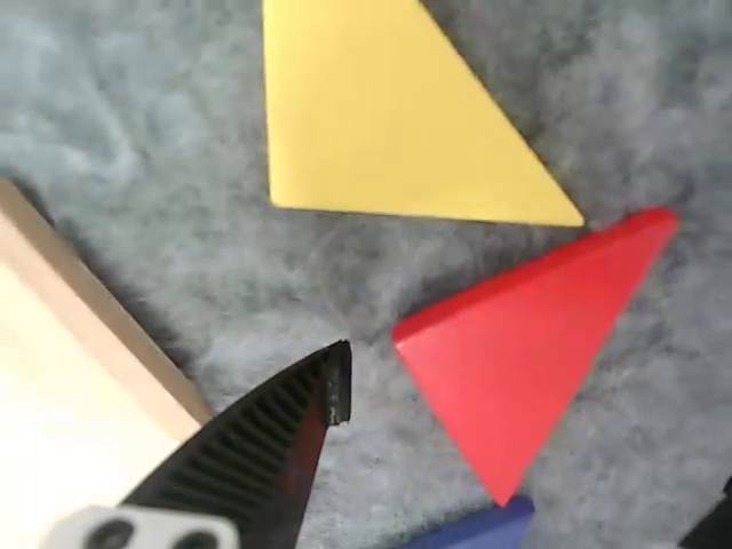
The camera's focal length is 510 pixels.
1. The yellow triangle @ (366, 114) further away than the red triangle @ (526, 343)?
no
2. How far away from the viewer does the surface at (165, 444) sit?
15.5 cm
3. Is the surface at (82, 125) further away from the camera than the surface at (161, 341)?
no
